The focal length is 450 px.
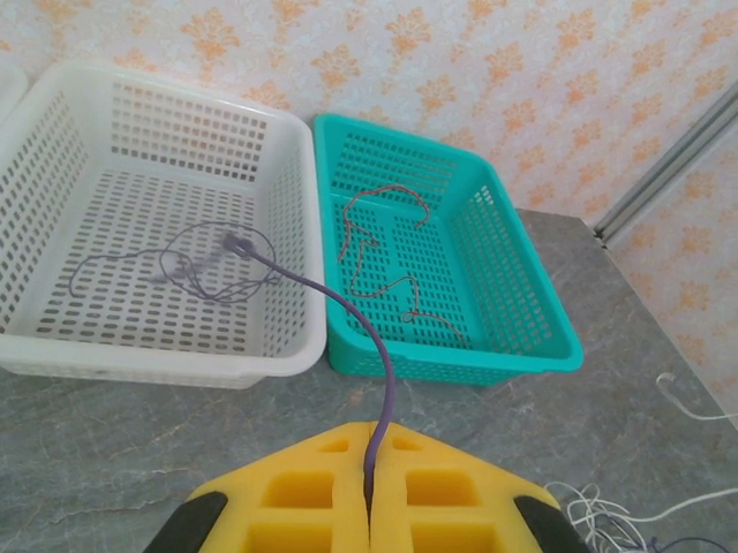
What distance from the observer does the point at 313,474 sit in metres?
0.072

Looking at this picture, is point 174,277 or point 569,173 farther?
point 569,173

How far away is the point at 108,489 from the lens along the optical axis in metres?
0.321

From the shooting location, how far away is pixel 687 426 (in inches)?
23.21

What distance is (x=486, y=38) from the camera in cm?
55.5

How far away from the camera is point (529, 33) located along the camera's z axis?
563mm

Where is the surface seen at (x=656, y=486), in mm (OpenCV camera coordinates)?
(329, 235, 504)

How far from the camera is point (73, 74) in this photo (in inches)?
17.69

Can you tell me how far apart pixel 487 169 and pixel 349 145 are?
194mm

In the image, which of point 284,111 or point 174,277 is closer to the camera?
point 174,277

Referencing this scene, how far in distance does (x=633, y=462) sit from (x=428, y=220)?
39.9 centimetres

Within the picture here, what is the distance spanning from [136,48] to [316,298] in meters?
0.344

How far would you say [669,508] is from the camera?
48.9 centimetres

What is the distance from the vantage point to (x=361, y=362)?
41.2 centimetres

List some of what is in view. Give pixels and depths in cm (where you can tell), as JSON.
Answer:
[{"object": "white basket", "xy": [163, 358], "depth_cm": 28.7}, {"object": "purple cable", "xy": [362, 319]}, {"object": "red cable", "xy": [386, 188]}]

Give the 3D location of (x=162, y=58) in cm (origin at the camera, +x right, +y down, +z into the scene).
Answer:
(-21.7, -23.7, 48.6)

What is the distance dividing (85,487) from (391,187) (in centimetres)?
49.1
